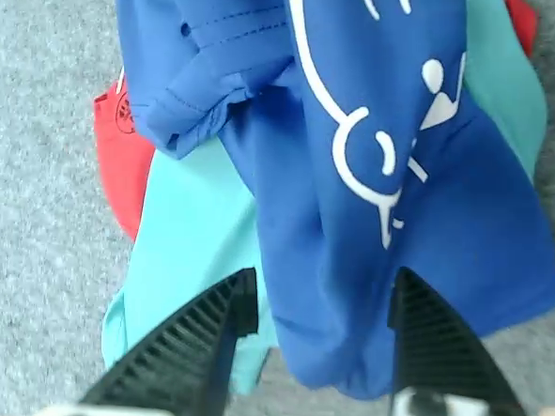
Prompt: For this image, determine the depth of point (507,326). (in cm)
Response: 19.1

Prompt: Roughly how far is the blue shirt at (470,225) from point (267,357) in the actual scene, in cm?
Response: 15.2

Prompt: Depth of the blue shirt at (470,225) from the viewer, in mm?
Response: 162

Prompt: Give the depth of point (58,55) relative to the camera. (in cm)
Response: 30.9

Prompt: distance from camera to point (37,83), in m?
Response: 0.319

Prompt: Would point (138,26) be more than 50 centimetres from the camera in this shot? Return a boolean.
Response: False

